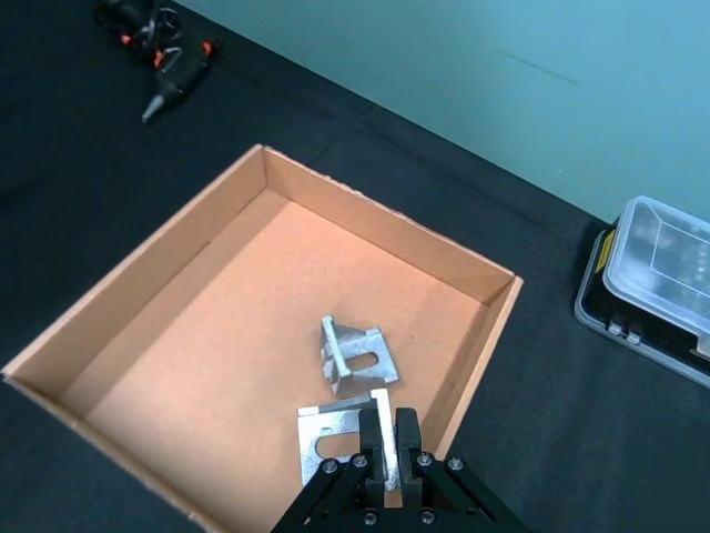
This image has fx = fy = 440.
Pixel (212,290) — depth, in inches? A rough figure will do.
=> Somewhere near 11 inches.
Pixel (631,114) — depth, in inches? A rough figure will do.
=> Somewhere near 21 inches.
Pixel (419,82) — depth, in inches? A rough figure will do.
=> Somewhere near 27 inches.
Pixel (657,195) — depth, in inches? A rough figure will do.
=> Somewhere near 23 inches.
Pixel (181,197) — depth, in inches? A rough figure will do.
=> Somewhere near 13 inches.
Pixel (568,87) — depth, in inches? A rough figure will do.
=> Somewhere near 22 inches.
